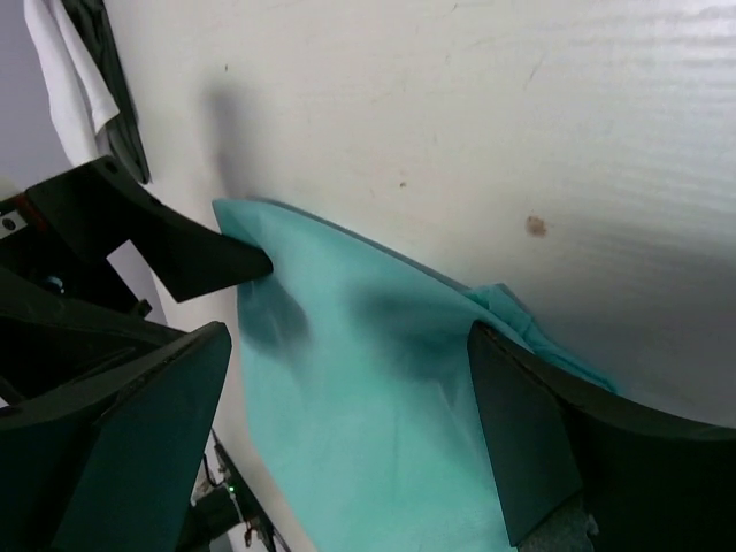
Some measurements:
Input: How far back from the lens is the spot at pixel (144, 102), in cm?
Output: About 42 cm
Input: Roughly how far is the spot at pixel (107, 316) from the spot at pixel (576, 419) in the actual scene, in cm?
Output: About 19 cm
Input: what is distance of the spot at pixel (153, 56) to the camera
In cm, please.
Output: About 35 cm
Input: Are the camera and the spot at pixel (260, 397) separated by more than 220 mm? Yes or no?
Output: Yes
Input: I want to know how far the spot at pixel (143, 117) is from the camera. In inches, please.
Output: About 17 in
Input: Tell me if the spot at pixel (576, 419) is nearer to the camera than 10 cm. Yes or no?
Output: Yes
